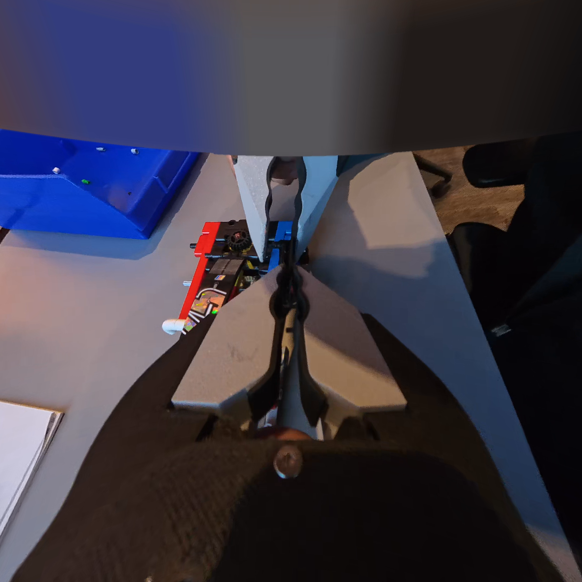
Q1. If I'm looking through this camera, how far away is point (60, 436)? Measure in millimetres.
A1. ~208 mm

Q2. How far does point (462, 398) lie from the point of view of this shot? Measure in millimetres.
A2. ~172 mm

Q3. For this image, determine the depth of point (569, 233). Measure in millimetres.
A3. ~176 mm

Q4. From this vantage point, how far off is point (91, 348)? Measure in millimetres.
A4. ~244 mm

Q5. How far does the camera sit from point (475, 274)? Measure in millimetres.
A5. ~302 mm

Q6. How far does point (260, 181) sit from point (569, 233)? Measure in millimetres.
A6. ~223 mm

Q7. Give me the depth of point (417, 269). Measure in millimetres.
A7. ~224 mm

